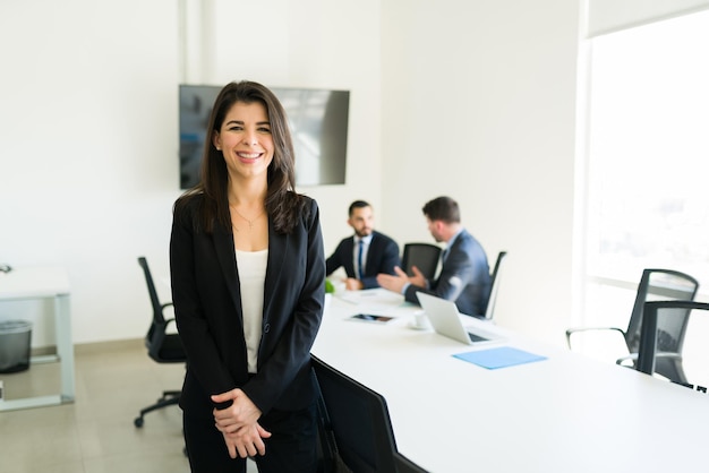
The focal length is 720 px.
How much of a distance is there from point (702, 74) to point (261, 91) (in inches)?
133

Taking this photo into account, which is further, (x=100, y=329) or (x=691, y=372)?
(x=100, y=329)

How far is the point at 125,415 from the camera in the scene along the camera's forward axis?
471 centimetres

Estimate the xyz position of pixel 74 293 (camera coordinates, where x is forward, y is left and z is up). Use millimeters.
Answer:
(6254, 2437, -497)

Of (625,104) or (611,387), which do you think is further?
(625,104)

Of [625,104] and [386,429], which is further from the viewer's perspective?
[625,104]

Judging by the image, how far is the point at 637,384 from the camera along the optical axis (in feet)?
8.57

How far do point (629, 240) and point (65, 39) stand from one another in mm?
4737

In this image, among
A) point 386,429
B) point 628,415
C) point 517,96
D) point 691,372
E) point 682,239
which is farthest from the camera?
point 517,96

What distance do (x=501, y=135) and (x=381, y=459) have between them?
448 centimetres

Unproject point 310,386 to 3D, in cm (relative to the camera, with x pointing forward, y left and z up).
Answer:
(200, 12, -42)

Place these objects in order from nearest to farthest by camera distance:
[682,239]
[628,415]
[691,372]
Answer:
[628,415], [691,372], [682,239]

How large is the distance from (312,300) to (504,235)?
3867 millimetres

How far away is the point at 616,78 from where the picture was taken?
485 centimetres

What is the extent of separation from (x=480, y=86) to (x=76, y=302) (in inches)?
154

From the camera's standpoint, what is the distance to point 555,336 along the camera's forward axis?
17.3ft

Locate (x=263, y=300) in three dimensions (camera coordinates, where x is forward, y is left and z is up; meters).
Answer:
(1.94, 0.25, -0.17)

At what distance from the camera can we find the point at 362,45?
729 centimetres

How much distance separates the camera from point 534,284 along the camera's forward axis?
5.41 meters

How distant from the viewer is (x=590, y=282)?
5.05 meters

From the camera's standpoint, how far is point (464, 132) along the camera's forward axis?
20.0ft

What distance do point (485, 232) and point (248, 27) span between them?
2.84 m

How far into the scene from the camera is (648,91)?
15.4ft
